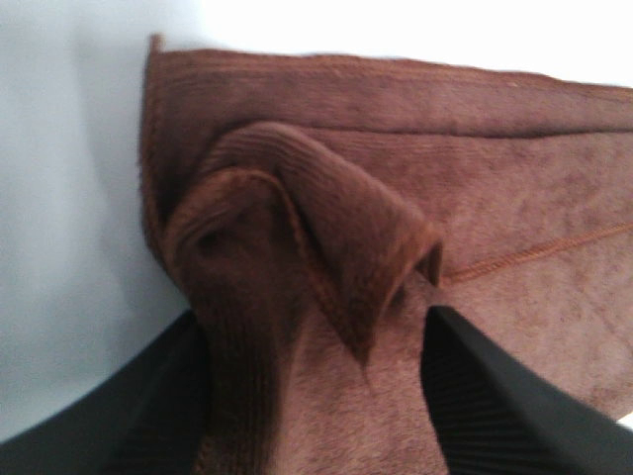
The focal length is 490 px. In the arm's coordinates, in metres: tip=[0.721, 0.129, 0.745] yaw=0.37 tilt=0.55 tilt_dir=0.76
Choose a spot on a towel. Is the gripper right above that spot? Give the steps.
Towel: at (326, 238)
Spot straight below the gripper: (301, 334)
Error right in the picture ≈ 0.002 m
Error up in the picture ≈ 0.026 m
Picture right, in the arm's axes = (cos(yaw), sin(yaw)) = (cos(0.37), sin(0.37)) = (0.932, 0.362)
Picture up, in the arm's axes = (-sin(yaw), cos(yaw)) = (-0.362, 0.932)
Move = error right × picture right + error up × picture up = 0.002 × (0.932, 0.362) + 0.026 × (-0.362, 0.932) = (-0.008, 0.025) m
Goal = tip + move = (0.721, 0.129) + (-0.008, 0.025) = (0.713, 0.154) m
Length of the move = √((-0.008)² + 0.025²) = 0.026 m
Lined up (within 0.02 m)? 0.026 ≥ 0.02, so no
